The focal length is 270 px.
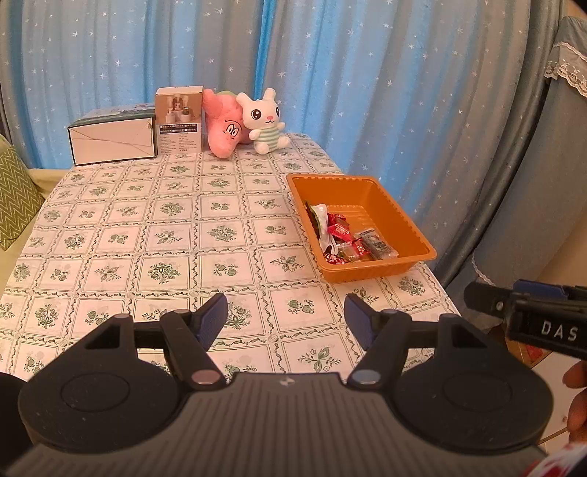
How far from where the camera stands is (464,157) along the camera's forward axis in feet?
3.284

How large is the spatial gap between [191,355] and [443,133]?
4.122ft

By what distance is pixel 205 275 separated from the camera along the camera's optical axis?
1.341 ft

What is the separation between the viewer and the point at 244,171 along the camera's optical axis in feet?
2.215

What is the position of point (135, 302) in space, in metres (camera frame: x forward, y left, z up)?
(0.346, 0.218, -0.102)

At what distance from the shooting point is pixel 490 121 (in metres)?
0.847

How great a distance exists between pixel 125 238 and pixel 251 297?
0.262m

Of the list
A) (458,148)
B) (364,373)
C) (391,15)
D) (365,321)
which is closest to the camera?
(364,373)

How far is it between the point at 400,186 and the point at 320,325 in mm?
1021

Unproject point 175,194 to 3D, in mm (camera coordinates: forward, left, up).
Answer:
(563, 243, 82)

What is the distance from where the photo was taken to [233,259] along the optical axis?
0.441m

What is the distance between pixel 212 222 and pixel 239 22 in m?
0.673

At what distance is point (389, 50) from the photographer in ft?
2.573

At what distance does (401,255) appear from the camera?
482mm

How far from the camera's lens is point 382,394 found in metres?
0.054

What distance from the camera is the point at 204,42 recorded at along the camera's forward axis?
763 millimetres

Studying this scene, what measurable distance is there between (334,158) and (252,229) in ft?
2.316

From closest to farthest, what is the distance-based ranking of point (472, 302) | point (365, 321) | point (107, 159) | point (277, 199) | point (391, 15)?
point (365, 321), point (472, 302), point (277, 199), point (107, 159), point (391, 15)

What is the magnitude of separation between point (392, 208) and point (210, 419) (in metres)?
0.536

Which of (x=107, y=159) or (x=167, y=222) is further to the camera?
(x=107, y=159)

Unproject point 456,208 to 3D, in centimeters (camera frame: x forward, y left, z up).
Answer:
(111.5, -80.4, 10.9)

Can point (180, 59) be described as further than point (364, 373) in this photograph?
Yes
